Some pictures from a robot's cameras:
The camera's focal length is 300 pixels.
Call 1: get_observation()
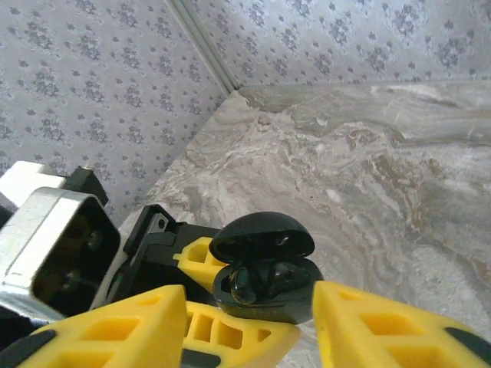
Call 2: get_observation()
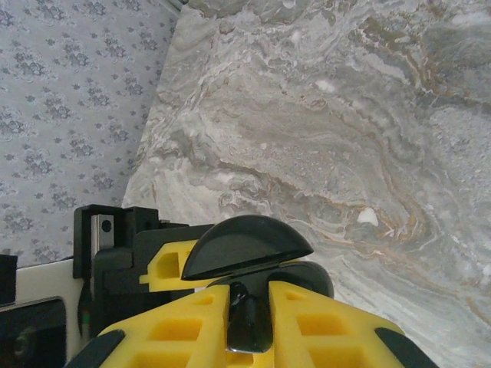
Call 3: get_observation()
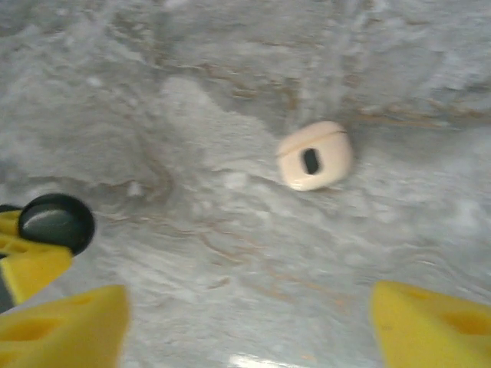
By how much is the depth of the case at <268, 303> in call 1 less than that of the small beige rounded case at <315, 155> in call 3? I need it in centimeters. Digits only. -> 8.8
